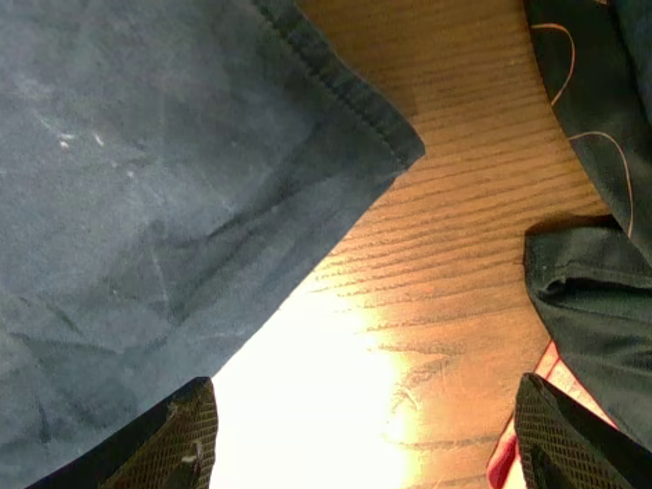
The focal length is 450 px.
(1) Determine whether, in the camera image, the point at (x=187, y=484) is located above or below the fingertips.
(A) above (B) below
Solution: (B)
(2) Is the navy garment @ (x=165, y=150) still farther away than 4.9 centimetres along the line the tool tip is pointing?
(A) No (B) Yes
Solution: (B)
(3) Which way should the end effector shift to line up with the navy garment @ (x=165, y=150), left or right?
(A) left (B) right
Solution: (A)
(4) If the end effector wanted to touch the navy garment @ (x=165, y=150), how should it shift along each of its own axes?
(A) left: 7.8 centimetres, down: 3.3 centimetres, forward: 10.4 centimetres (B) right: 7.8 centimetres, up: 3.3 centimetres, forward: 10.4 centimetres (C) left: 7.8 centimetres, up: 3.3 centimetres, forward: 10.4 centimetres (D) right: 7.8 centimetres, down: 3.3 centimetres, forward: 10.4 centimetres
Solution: (C)
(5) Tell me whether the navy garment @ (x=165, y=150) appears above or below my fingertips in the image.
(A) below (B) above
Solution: (B)
